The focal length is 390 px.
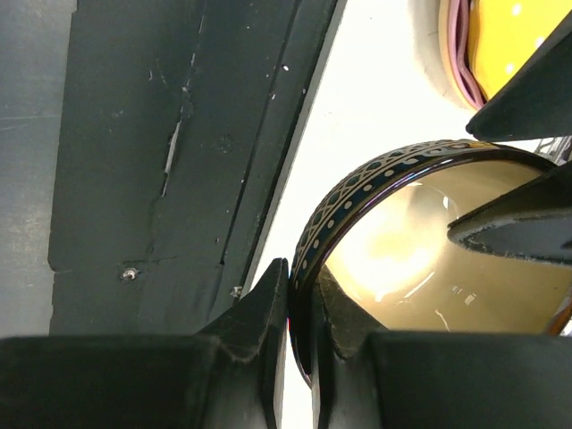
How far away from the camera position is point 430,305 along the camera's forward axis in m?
0.178

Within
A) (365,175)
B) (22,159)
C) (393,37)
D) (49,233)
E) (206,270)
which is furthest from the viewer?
(206,270)

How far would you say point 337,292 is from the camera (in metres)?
0.103

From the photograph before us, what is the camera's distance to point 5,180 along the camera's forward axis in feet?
0.844

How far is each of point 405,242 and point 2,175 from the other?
0.252 metres

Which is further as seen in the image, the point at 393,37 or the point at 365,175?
the point at 393,37

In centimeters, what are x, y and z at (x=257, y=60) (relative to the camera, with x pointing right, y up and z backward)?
(-2.0, 11.1, -28.0)

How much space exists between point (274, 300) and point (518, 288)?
0.116m

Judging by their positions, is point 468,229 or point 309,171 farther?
point 309,171

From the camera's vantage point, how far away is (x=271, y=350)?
0.078 meters

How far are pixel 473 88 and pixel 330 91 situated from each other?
4.63 inches

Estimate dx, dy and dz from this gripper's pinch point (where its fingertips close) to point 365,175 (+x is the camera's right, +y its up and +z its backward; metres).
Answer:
(0.020, 0.030, 0.029)

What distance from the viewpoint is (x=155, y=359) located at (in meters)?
0.032

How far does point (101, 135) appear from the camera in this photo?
0.264 metres

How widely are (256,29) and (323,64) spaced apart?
6.0cm

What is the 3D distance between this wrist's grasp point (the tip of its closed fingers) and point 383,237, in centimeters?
5.2

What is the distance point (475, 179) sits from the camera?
0.149 meters

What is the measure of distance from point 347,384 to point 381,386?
0.016 metres

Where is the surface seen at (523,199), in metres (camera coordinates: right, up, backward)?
(0.071, 0.004, -0.112)

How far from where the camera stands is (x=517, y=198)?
115 mm

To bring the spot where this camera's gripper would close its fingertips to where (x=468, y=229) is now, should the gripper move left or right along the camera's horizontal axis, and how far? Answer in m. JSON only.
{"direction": "right", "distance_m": 0.060}

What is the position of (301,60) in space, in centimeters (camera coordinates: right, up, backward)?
(1.2, 11.7, -29.3)

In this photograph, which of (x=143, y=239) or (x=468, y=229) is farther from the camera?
(x=143, y=239)

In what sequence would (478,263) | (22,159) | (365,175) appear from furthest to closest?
(22,159), (478,263), (365,175)

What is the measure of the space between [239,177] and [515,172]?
0.222 m

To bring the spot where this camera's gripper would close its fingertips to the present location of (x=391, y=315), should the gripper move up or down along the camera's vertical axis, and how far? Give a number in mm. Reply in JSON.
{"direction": "down", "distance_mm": 29}

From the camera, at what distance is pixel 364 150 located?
13.78 inches
